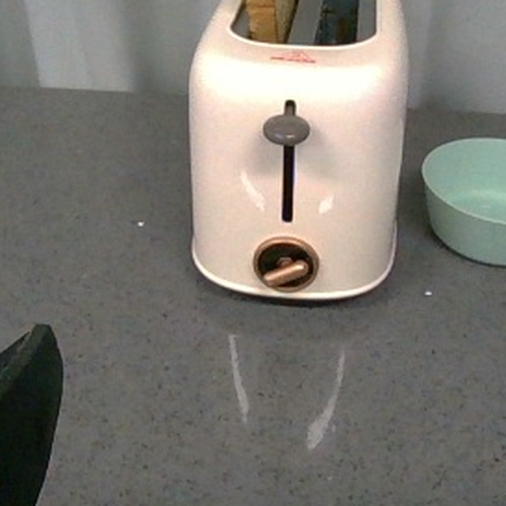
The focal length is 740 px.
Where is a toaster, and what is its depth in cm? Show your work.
Pixel: (297, 117)
Edges: (189, 133), (403, 133)
Size in the image = 403 - 189 = 214 px
True size ~ 12.2 cm
Distance from the camera = focal length * true size / size in the image = 740 * 12.2 / 214 = 42.2 cm
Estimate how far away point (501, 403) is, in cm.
41.0
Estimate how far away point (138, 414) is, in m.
0.400
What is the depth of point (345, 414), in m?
0.402
